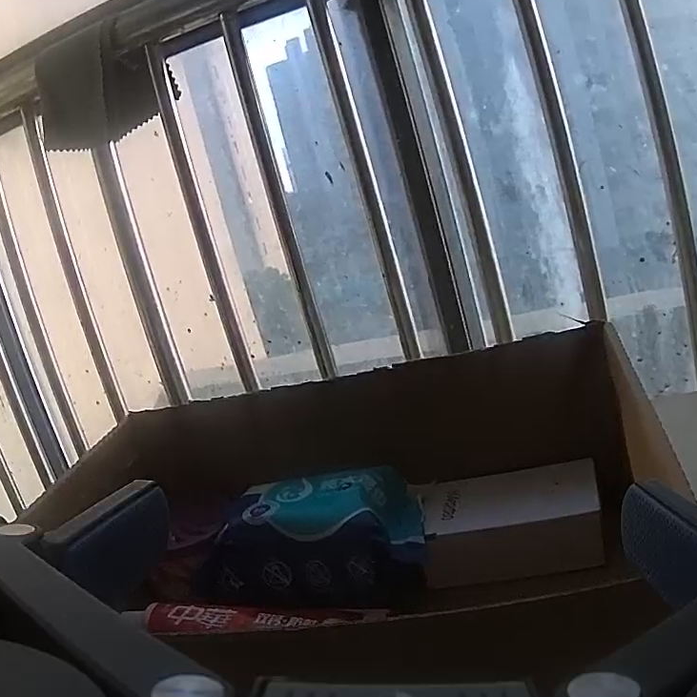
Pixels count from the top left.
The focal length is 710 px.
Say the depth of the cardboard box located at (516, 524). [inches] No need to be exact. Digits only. 13
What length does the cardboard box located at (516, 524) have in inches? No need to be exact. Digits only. 3
